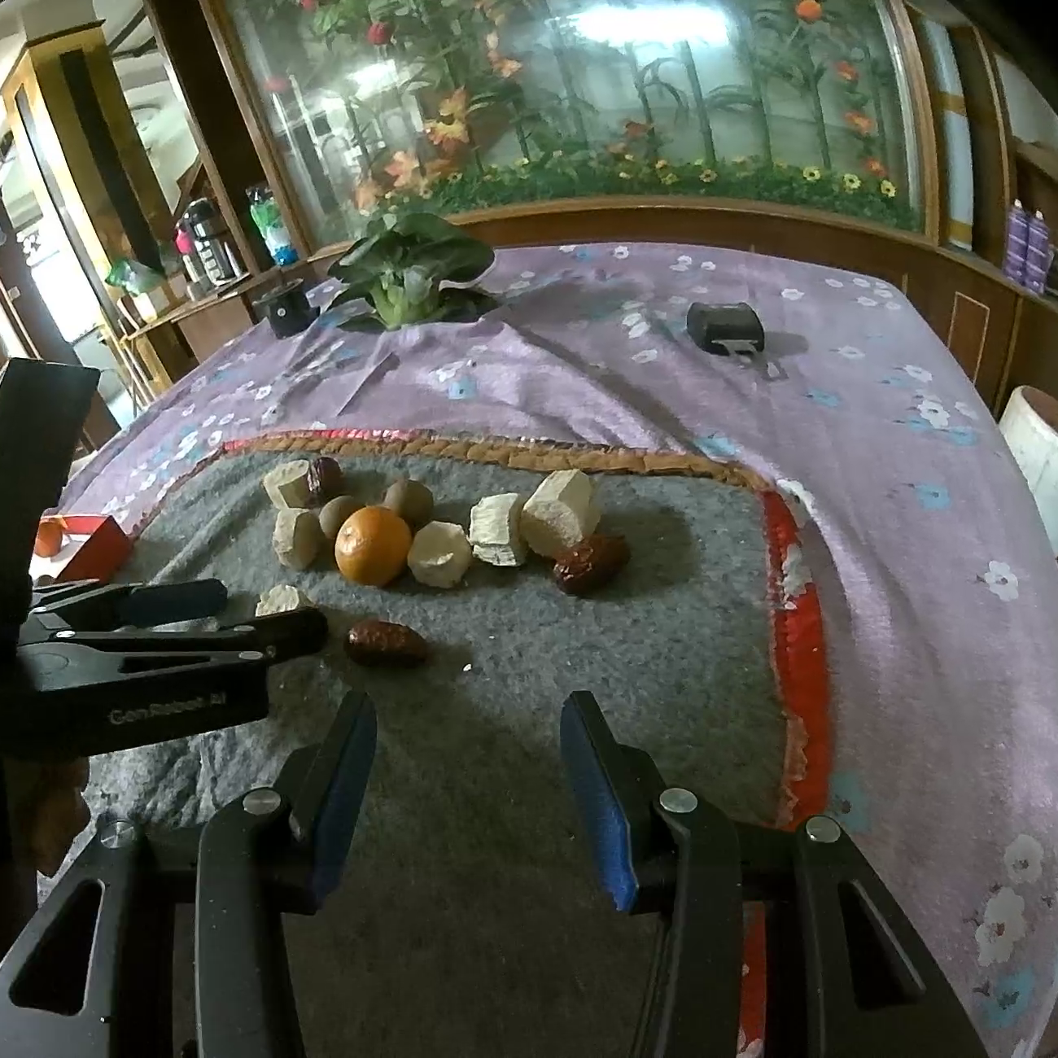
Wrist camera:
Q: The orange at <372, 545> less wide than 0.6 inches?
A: No
